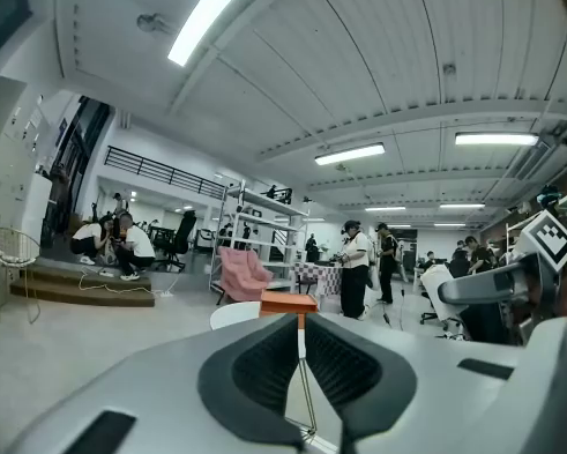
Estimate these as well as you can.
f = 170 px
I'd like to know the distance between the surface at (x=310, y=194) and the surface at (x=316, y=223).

~1.18 meters

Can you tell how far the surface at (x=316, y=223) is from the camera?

~5.87 meters

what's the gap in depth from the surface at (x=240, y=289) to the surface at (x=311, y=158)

~1.46 meters

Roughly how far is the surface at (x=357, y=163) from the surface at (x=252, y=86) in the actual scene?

~2.54 meters

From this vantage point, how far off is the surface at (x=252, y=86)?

~1.93 meters

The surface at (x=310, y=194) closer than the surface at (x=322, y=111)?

no

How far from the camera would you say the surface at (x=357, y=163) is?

~3.43 meters

